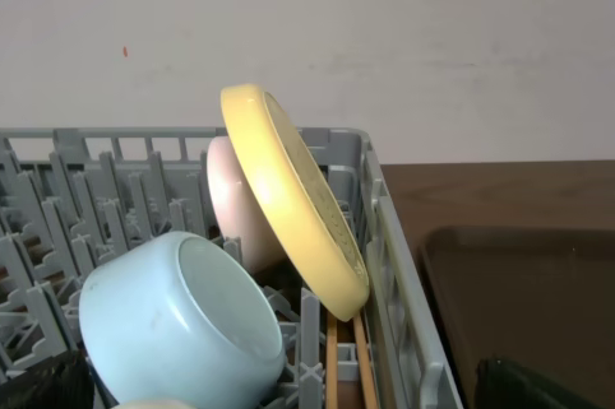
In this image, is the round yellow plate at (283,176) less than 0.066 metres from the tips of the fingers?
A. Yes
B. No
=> B.
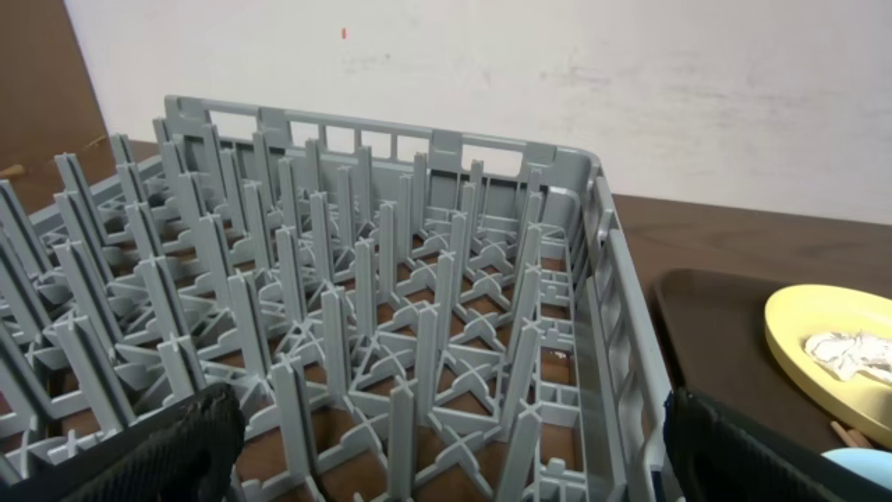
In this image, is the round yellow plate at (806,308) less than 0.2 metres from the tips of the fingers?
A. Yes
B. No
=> B.
